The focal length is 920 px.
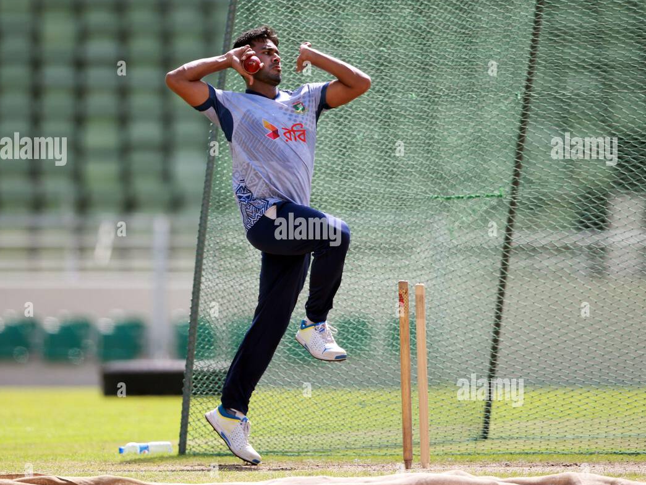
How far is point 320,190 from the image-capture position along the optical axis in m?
5.82

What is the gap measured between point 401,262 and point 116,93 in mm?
14411

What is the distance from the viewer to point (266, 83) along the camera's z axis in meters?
4.29

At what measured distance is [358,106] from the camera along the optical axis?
5888mm

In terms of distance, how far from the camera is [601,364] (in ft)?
19.4

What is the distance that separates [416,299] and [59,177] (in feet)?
47.9

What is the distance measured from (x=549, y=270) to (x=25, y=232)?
11441 millimetres

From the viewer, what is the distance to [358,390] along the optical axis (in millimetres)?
5798

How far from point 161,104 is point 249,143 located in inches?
594

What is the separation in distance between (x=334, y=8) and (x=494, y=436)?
282 centimetres

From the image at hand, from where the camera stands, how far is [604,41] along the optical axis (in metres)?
5.75

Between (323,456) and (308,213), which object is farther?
(323,456)

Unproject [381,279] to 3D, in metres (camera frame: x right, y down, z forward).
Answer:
(0.36, 0.23, 5.80)

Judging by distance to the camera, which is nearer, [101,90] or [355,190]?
[355,190]

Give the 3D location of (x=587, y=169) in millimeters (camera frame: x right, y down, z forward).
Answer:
(1779, -492, 6247)

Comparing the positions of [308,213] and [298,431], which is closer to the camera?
[308,213]

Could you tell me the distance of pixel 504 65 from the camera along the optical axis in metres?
5.69

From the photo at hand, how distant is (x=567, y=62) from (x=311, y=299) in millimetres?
2641

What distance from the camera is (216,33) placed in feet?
62.2

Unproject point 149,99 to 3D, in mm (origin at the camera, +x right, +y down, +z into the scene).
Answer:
(-3528, -2916, 18811)

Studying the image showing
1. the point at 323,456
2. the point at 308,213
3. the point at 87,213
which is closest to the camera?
the point at 308,213

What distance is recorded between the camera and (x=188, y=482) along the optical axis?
12.9 ft

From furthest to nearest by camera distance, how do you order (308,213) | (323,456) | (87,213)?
(87,213) → (323,456) → (308,213)
